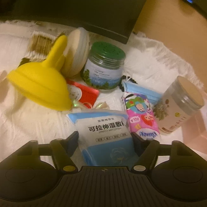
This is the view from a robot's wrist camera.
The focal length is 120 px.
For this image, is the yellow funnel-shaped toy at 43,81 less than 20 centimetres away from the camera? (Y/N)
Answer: Y
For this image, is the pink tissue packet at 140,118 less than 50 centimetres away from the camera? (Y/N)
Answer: Y
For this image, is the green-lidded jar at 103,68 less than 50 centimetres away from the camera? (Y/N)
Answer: Y
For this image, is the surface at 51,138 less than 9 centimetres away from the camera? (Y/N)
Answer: N
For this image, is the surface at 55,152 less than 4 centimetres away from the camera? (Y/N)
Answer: N
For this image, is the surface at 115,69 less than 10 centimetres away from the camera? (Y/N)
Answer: N
